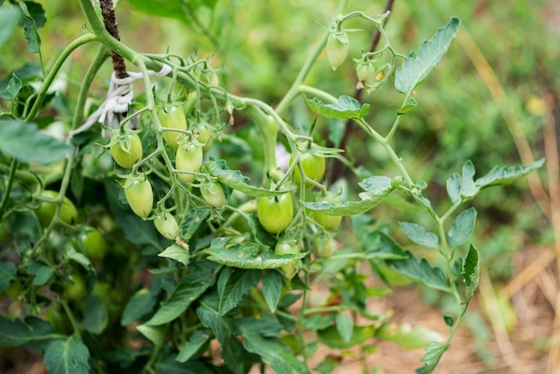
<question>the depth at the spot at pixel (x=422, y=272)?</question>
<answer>977 mm</answer>
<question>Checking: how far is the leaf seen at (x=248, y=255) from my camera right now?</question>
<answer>847 mm</answer>
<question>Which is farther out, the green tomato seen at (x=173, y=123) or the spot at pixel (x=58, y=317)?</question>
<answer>The spot at pixel (x=58, y=317)</answer>
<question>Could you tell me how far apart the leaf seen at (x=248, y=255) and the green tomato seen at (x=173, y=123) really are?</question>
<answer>142 mm</answer>
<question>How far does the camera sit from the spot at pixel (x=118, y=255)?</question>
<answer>1117 mm</answer>
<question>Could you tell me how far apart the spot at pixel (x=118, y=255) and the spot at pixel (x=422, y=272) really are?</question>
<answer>382 mm</answer>
